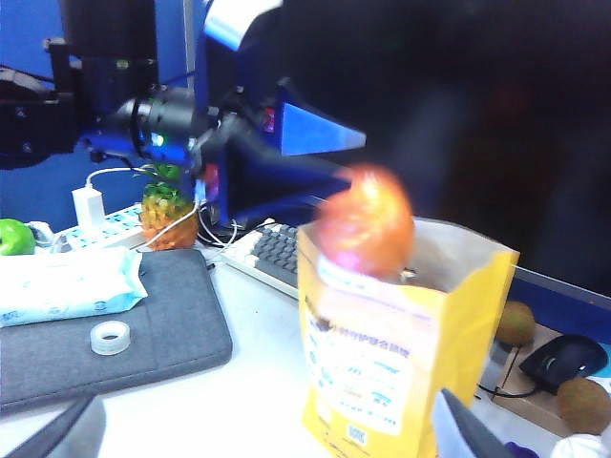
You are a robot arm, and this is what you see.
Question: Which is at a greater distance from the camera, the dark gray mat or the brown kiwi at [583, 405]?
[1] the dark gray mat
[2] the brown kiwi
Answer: 1

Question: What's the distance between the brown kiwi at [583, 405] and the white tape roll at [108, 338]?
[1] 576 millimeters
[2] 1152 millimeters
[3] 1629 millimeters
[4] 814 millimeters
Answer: 1

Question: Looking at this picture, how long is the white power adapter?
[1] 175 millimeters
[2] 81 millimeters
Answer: 2

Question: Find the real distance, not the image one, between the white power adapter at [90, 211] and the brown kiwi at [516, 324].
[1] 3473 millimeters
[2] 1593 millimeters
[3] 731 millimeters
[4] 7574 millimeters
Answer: 3

